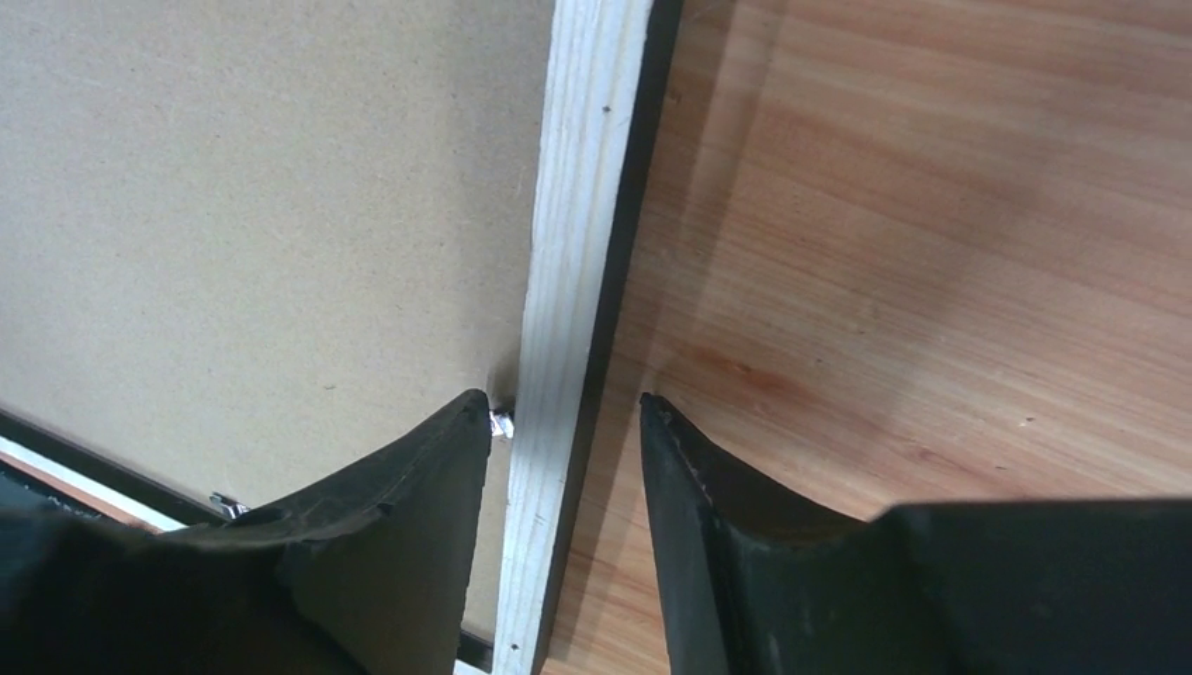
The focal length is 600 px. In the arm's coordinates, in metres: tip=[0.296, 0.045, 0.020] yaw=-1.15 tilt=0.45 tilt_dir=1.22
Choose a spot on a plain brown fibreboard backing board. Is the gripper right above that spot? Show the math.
Plain brown fibreboard backing board: at (270, 153)
Going straight down, the gripper lands at: (565, 406)
Gap right in the picture: about -0.080 m
Gap up in the picture: about 0.054 m
Picture right, in the arm's axes = (cos(yaw), sin(yaw)) = (cos(-1.15), sin(-1.15)) = (0.408, -0.913)
Picture up, in the arm's axes = (-sin(yaw), cos(yaw)) = (0.913, 0.408)
Move = gap right * picture right + gap up * picture up = -0.080 * (0.408, -0.913) + 0.054 * (0.913, 0.408) = (0.017, 0.095) m
Target = tip + move = (0.296, 0.045) + (0.017, 0.095) = (0.313, 0.140) m
Distance to move = sqrt(0.017^2 + 0.095^2) = 0.097 m
Lined up (within 0.02 m)? 0.097 >= 0.02, so no
